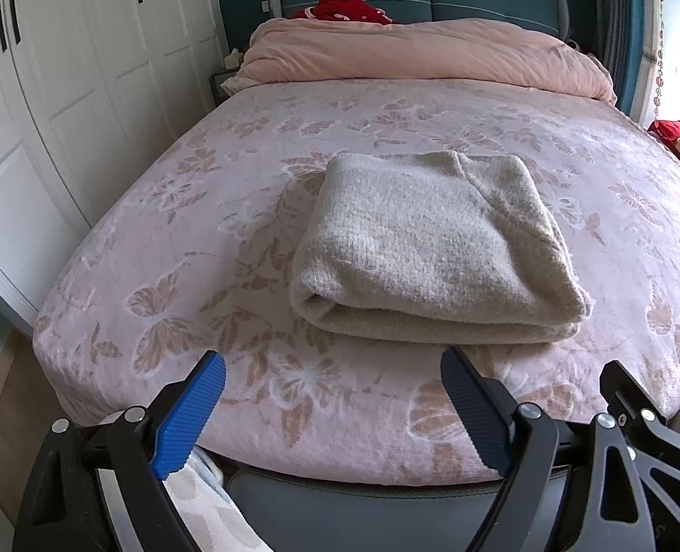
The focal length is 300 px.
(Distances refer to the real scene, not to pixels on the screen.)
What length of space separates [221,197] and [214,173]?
3.51 inches

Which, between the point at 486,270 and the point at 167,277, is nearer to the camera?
the point at 486,270

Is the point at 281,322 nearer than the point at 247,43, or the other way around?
the point at 281,322

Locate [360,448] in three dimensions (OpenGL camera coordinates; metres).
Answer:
(0.015, -0.122, -0.187)

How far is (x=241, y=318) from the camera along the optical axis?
0.254 metres

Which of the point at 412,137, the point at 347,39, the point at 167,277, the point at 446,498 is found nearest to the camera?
the point at 446,498

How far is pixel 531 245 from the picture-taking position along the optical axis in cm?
20.5

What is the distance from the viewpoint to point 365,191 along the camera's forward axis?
0.258m

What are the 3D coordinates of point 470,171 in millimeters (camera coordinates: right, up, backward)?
(143, 113, -292)

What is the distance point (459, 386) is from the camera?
0.316 feet

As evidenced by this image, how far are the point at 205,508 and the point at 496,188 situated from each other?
1.220 feet

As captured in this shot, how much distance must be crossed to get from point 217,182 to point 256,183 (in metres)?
0.070

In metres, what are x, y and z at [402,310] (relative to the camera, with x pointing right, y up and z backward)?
(0.043, -0.024, -0.202)

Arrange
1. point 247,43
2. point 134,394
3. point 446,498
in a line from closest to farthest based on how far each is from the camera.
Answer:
point 446,498 < point 134,394 < point 247,43

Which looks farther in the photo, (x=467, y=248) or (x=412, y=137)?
(x=412, y=137)

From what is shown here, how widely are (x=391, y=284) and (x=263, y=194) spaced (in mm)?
259

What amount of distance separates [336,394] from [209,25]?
2.126m

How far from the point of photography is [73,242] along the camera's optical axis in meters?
0.737

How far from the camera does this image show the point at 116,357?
22.7 cm

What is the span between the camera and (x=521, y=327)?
0.650 feet

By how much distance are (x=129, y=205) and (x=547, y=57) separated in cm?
158.2

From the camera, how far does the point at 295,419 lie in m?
0.199

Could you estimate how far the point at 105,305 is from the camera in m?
0.268
